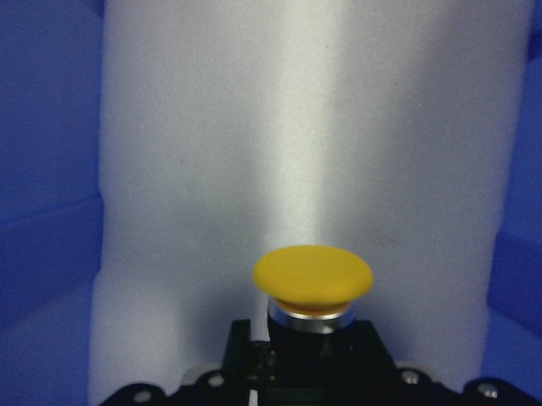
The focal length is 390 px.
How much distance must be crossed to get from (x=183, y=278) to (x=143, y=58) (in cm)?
9.4

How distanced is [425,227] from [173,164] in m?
0.112

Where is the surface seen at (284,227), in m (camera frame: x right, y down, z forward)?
(0.005, 0.010, 0.170)

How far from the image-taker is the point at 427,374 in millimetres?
115

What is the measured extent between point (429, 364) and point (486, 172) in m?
0.089

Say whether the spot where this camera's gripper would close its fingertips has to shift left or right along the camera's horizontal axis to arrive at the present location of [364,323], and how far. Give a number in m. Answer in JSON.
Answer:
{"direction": "right", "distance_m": 0.024}

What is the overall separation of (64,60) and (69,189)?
0.147ft

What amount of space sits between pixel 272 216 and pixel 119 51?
93mm

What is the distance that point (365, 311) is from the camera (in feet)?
0.573

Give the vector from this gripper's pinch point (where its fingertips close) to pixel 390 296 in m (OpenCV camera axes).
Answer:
(0.040, -0.016, 0.014)

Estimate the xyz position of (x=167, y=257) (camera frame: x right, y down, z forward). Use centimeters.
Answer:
(-4.6, 2.4, 17.0)

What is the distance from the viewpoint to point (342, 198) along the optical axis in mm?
169

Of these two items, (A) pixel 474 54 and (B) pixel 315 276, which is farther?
(A) pixel 474 54

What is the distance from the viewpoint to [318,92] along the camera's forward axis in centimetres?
16.4

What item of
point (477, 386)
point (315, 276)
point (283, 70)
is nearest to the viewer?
point (477, 386)

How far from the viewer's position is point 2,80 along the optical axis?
10.5 cm

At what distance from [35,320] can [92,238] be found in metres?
0.039

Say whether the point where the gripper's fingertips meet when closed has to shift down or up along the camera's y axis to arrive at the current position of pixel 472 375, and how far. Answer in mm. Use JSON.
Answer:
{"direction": "down", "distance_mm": 21}

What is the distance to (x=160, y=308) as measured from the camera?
17.2cm

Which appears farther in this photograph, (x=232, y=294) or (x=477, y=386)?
(x=232, y=294)

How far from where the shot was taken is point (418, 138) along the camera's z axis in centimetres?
16.7

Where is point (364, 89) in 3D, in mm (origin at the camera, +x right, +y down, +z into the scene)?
(38, -48, 165)

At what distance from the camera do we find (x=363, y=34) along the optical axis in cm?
16.2

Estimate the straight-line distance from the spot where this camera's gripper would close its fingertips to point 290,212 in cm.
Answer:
5.4

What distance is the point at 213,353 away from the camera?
175 millimetres

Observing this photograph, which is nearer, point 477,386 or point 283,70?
point 477,386

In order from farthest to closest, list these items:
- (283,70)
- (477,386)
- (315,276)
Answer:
(283,70)
(315,276)
(477,386)
